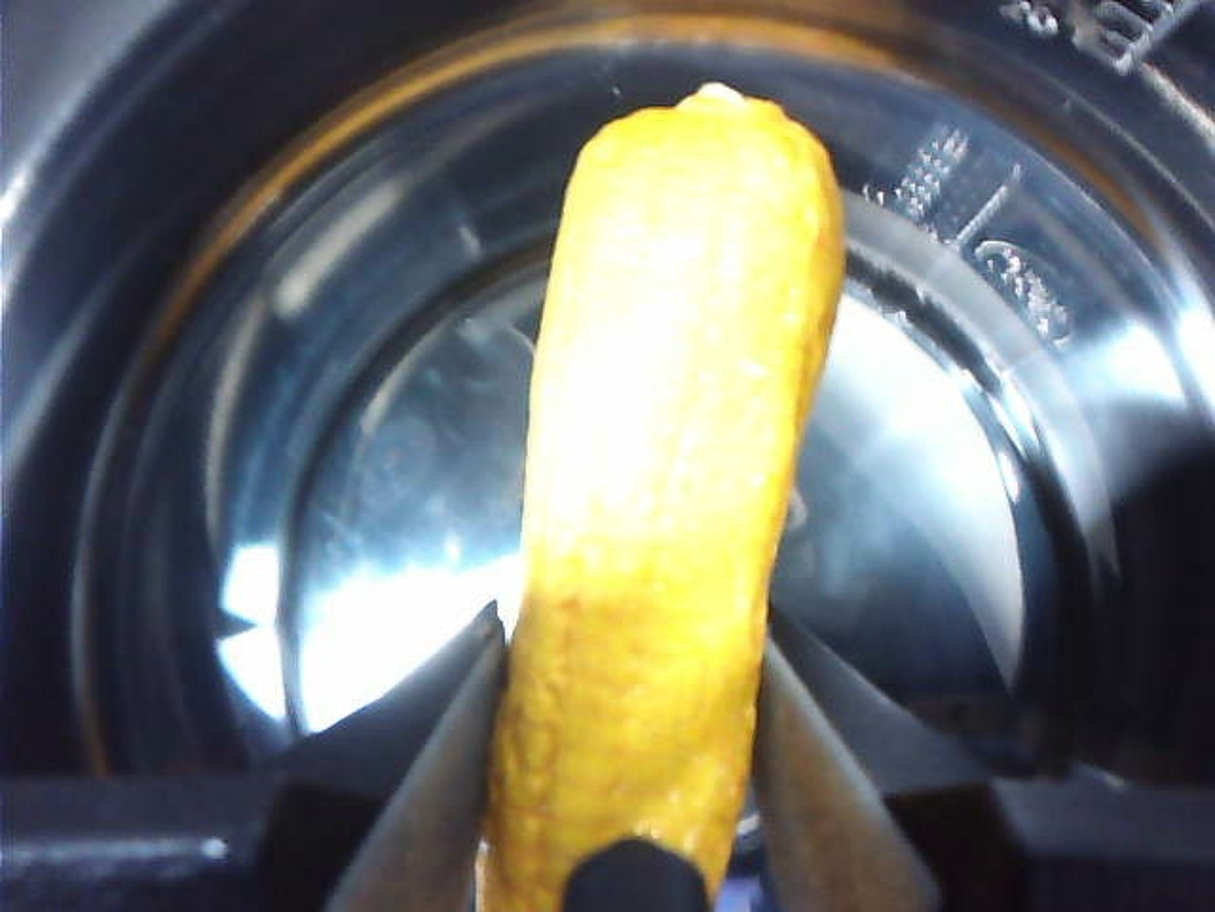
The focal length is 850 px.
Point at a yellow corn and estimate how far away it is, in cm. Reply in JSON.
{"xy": [665, 475], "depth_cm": 10.4}
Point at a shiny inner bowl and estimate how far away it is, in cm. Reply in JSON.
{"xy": [321, 569], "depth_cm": 17.9}
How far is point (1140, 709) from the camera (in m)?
0.158
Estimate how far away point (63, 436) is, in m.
0.129
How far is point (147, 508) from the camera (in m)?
0.148
